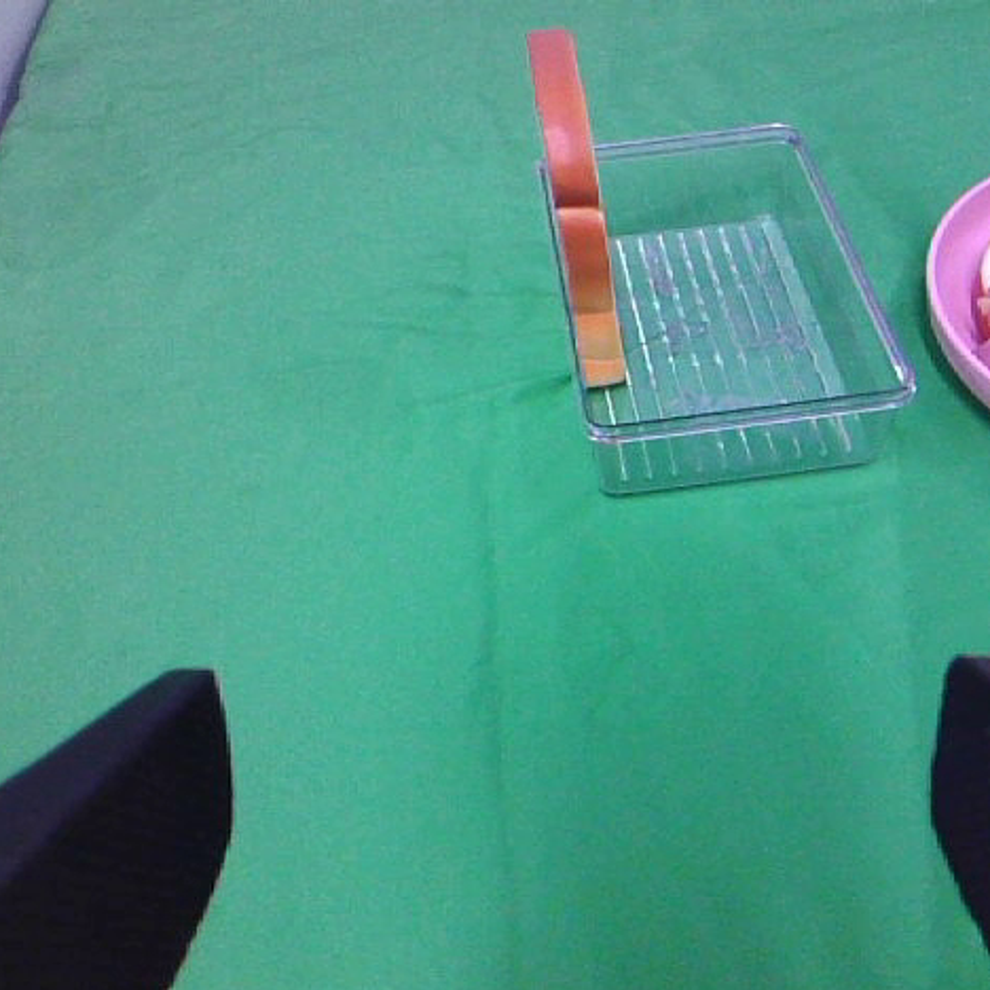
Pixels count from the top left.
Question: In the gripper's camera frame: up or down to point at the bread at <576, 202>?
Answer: Up.

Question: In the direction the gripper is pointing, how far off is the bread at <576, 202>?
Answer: About 0.317 m, forward only.

